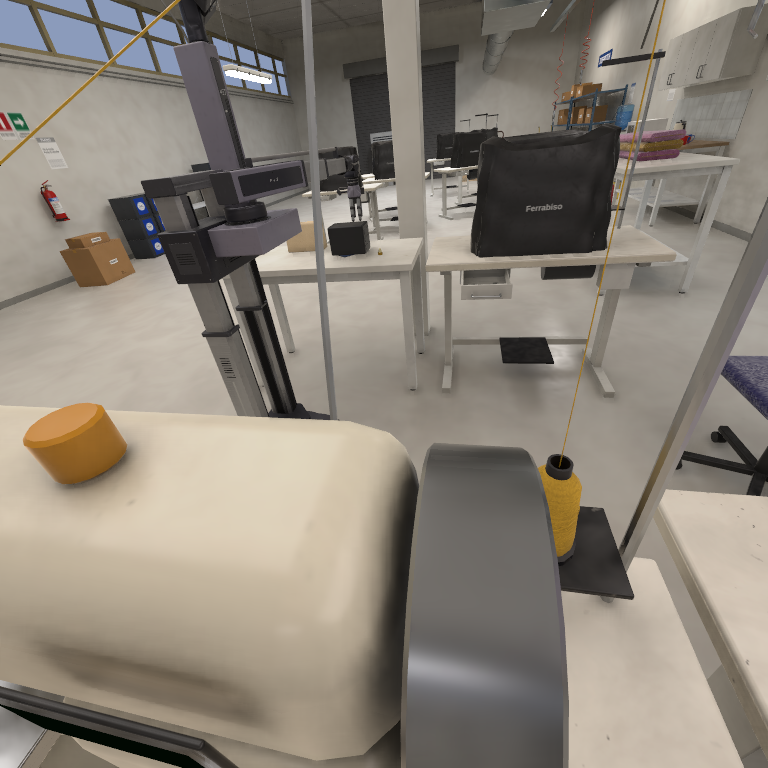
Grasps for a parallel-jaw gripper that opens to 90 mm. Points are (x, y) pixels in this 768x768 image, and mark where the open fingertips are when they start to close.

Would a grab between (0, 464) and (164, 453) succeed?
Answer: Yes

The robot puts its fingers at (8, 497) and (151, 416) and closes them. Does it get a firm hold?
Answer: Yes

